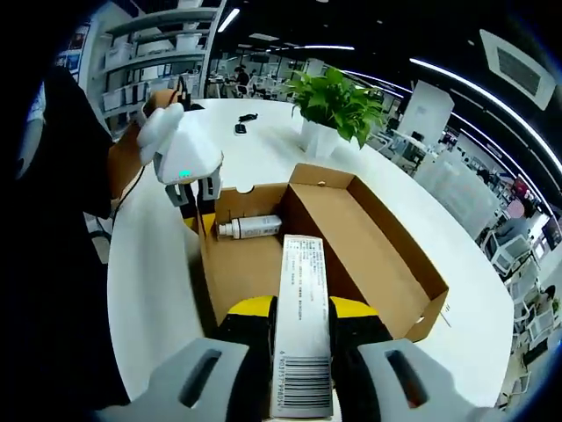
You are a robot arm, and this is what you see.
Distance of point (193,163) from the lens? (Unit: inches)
roughly 5.2 in
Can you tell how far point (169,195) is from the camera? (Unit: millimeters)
roughly 207 mm
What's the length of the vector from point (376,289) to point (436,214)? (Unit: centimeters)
roughly 66.7 cm
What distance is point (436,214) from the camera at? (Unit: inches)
roughly 24.6 in
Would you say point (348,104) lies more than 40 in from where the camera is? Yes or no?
no
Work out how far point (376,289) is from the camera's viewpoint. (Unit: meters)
roughly 0.207 m
